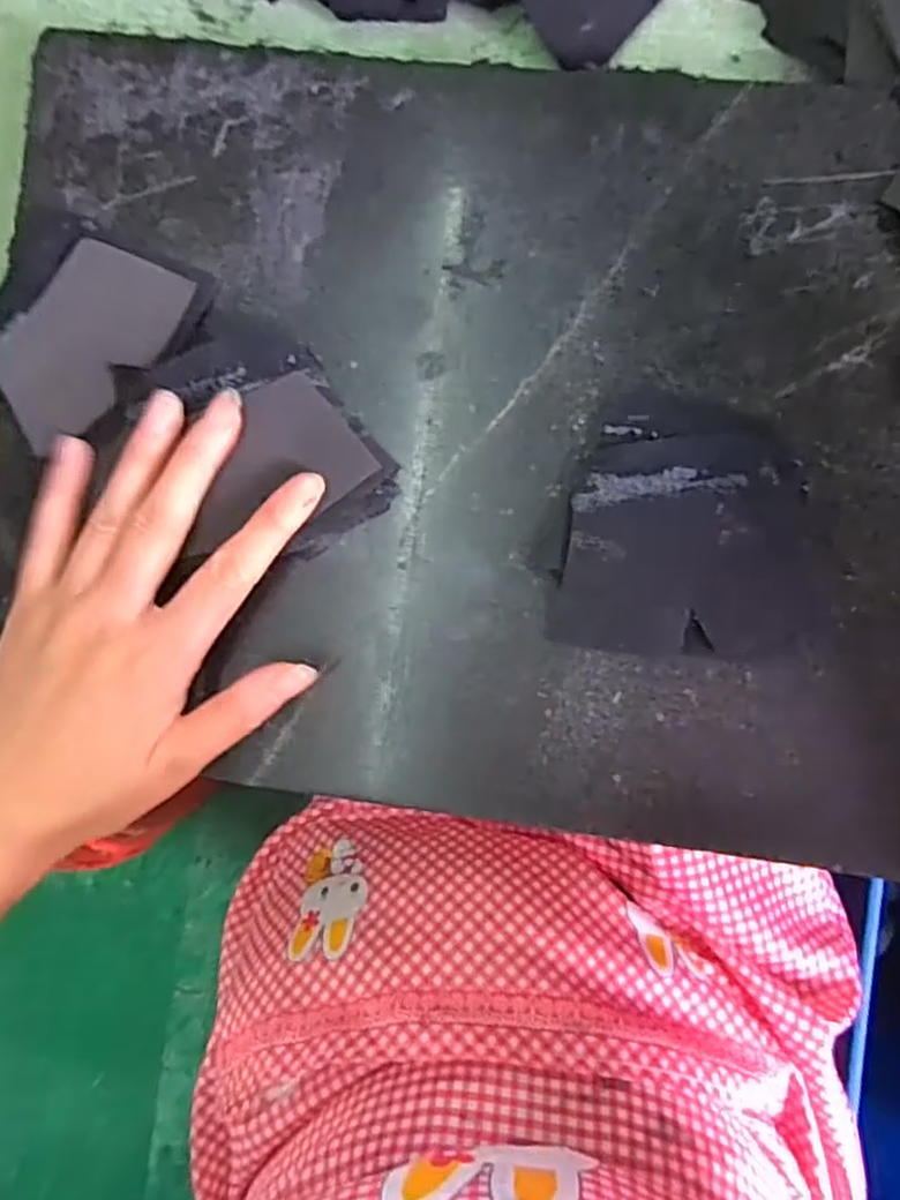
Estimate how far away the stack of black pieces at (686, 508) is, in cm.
28.6
